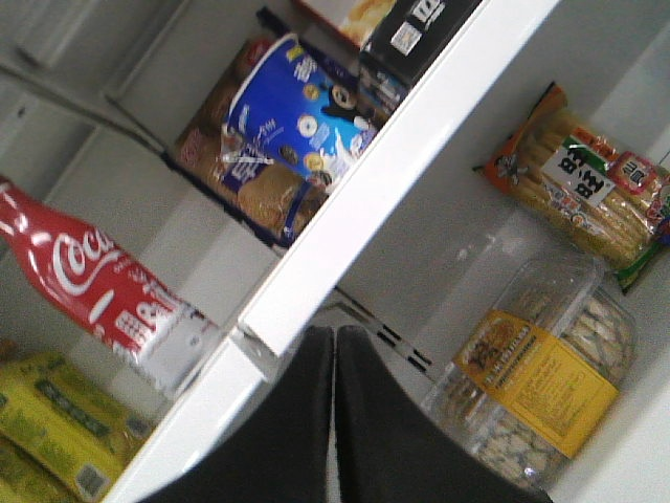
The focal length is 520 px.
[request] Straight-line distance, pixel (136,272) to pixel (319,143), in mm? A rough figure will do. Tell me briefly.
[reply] Somewhere around 165 mm.
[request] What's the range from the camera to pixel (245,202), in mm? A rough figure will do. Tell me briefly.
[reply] Close to 546 mm.
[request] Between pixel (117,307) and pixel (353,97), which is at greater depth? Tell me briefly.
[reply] Pixel (353,97) is the farther one.
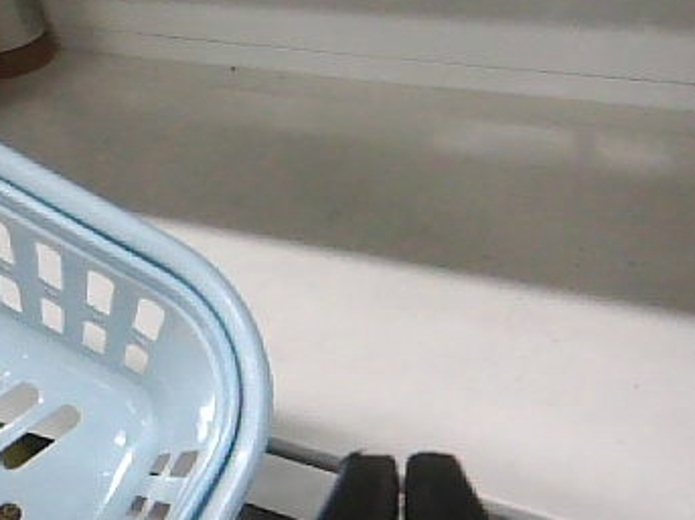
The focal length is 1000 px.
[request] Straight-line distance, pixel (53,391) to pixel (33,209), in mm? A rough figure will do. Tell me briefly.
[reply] Somewhere around 98 mm.
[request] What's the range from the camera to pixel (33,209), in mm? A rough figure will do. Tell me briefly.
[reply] Close to 269 mm.
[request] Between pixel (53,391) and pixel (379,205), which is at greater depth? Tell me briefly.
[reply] Pixel (379,205) is the farther one.
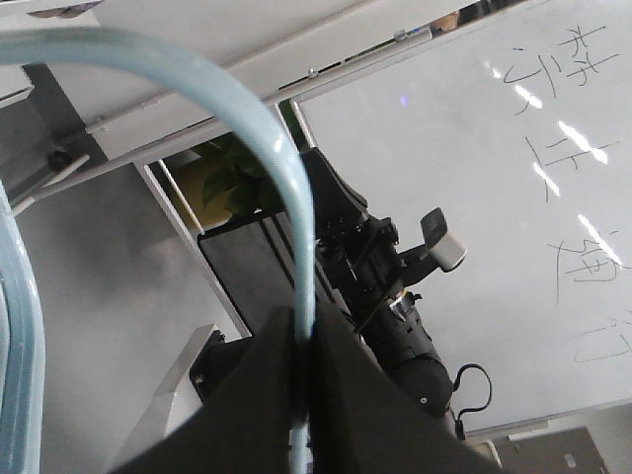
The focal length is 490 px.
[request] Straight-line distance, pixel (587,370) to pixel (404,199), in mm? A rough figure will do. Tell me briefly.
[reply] Somewhere around 708 mm.
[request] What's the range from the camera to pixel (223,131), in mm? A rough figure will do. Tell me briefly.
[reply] Close to 1087 mm.
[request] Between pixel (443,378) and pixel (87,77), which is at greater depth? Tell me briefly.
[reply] Pixel (87,77) is the farther one.
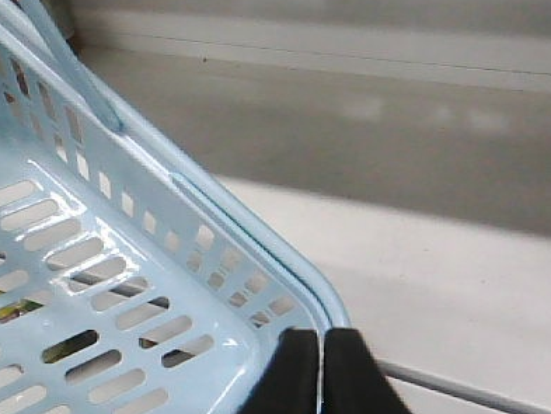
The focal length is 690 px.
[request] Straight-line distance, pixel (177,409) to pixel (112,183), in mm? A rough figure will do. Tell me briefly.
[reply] Somewhere around 124 mm.
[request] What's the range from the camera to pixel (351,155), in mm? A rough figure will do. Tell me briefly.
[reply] Close to 587 mm.
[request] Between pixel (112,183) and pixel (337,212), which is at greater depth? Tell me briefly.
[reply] Pixel (337,212) is the farther one.
